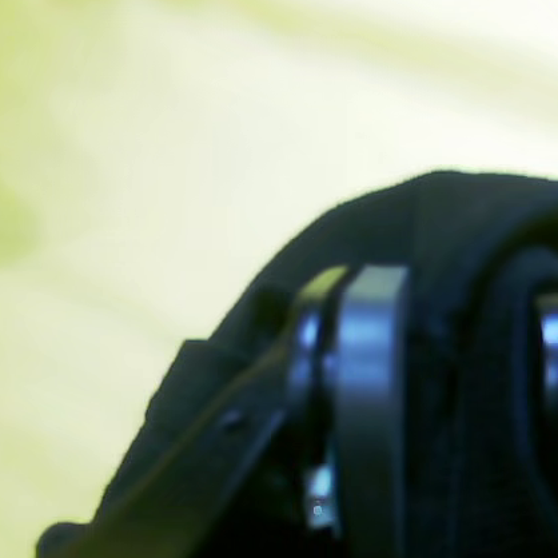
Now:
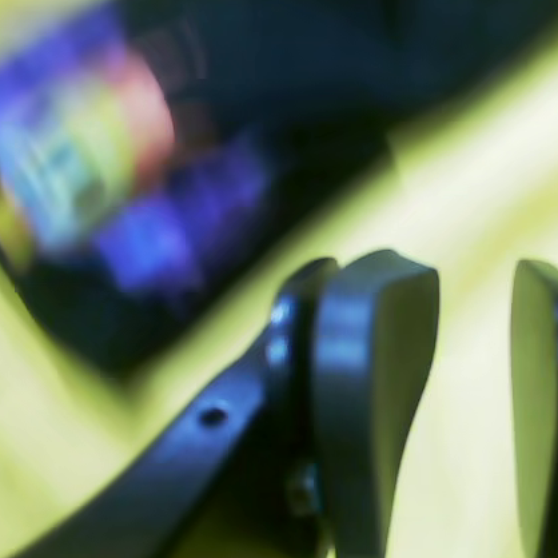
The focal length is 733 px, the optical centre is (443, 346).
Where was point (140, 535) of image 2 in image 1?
on the gripper
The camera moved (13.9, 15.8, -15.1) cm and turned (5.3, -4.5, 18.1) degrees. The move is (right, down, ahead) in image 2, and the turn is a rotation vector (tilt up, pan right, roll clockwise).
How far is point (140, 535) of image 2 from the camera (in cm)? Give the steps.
Match in image 1: it moves with the camera, so can't triangulate
Depth by eye ~ 6.7 cm
